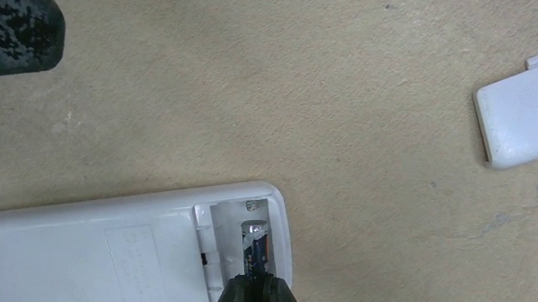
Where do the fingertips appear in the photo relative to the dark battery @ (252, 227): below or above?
Below
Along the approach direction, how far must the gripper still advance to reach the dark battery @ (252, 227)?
Around 1.3 cm
